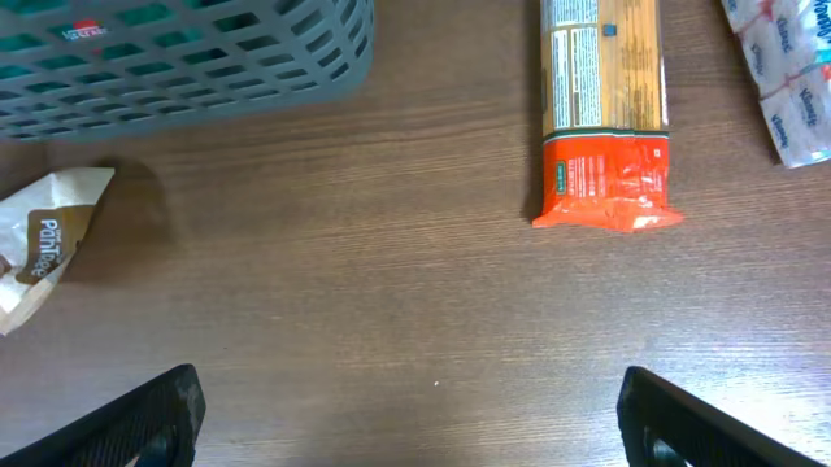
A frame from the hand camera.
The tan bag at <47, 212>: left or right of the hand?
left

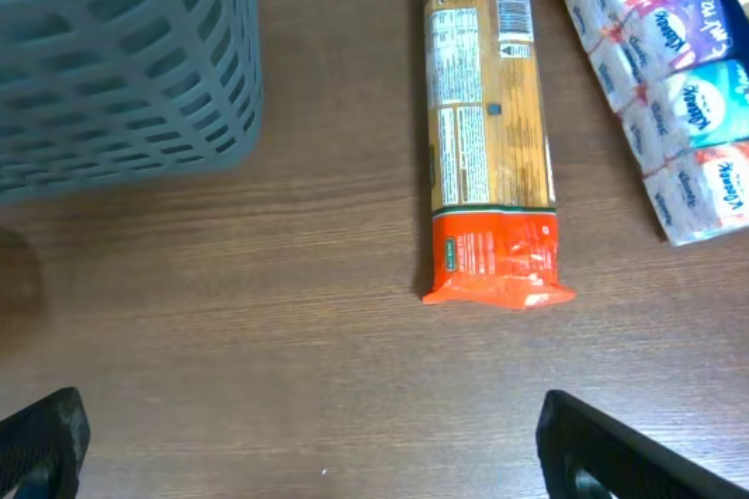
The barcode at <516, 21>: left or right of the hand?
right

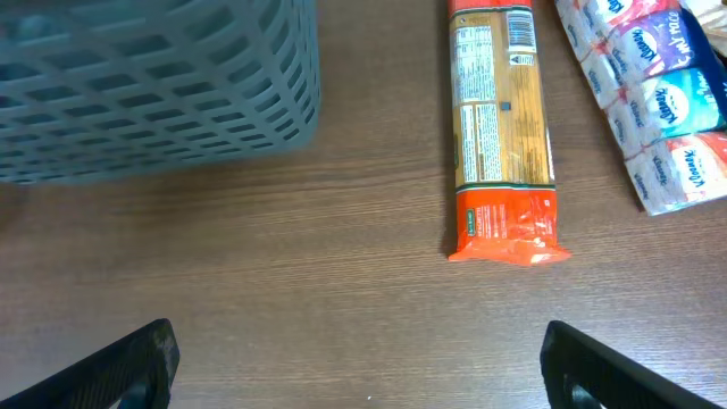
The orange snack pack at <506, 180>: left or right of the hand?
right

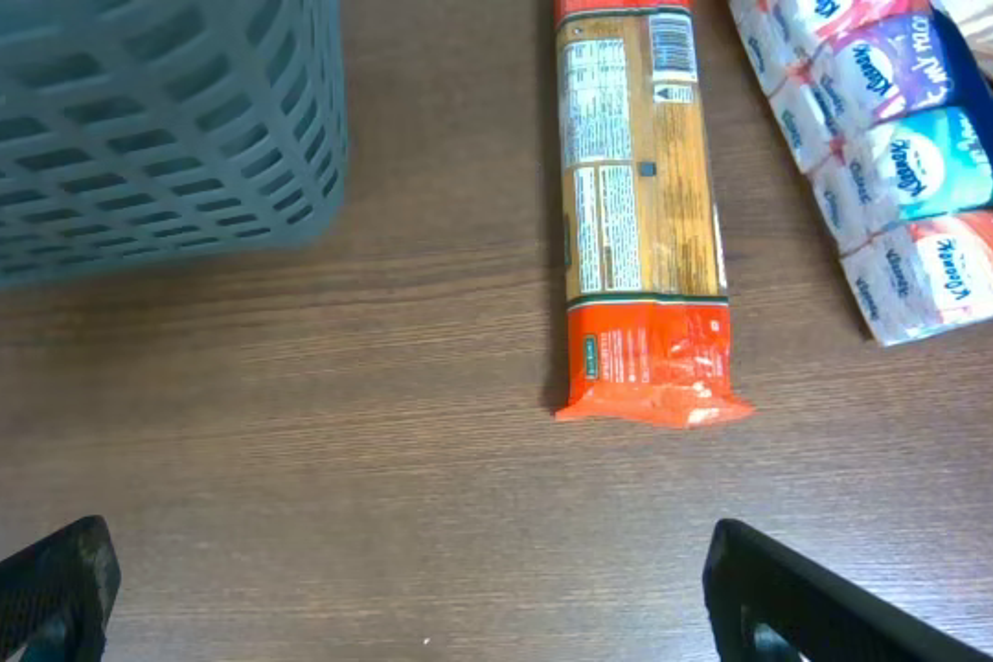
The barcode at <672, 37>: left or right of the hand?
right

